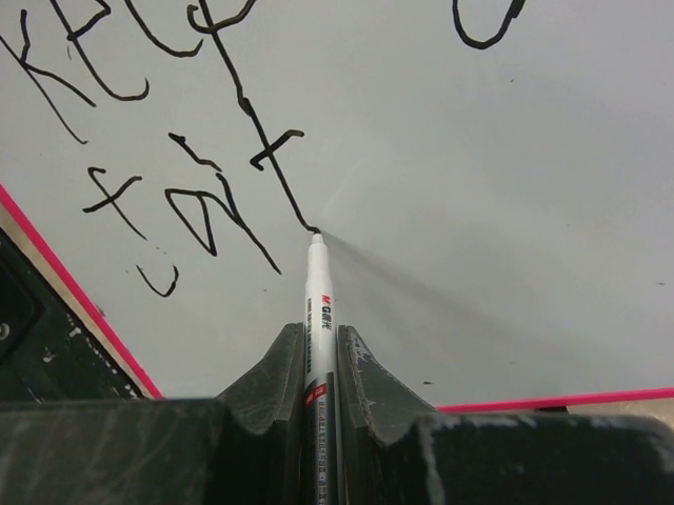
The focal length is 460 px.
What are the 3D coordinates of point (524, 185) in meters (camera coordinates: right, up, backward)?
(0.067, 0.024, -0.165)

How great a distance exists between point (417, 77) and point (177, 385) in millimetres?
209

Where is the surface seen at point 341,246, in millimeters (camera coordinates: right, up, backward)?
(2, 2, -191)

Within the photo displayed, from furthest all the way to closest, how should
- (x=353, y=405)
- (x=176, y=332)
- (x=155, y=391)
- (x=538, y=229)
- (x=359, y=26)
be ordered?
1. (x=155, y=391)
2. (x=176, y=332)
3. (x=538, y=229)
4. (x=359, y=26)
5. (x=353, y=405)

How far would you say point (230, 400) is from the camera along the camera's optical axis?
8.0 cm

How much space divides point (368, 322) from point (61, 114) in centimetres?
15.3

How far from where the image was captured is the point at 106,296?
0.224m

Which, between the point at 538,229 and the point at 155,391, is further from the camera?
the point at 155,391

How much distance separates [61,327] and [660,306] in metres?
0.397

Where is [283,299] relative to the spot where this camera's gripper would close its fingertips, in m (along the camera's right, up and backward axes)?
(-0.021, 0.006, -0.065)

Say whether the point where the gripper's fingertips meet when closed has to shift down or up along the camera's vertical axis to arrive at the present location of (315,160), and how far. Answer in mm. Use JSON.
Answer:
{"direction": "up", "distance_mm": 63}

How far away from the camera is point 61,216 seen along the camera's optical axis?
202 mm

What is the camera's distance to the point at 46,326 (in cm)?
36.6

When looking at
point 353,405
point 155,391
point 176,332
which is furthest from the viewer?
point 155,391

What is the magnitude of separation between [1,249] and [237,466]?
47.4cm

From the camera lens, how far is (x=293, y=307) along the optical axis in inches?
8.47

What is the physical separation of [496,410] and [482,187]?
4.99 inches

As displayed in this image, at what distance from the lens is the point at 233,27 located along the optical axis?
149mm

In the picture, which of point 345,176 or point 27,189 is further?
point 27,189

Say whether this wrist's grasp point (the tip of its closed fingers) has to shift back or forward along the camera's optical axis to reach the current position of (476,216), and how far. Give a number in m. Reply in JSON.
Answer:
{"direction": "forward", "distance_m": 0.027}

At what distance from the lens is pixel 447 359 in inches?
8.59

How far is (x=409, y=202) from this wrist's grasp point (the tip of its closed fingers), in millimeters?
63

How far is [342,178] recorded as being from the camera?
174mm

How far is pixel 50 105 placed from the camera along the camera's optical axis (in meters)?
0.173

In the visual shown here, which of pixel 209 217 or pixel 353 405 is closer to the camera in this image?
pixel 353 405

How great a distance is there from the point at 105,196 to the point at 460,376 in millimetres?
183

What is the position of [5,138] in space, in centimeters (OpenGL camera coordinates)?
(-13.5, 4.6, -18.2)
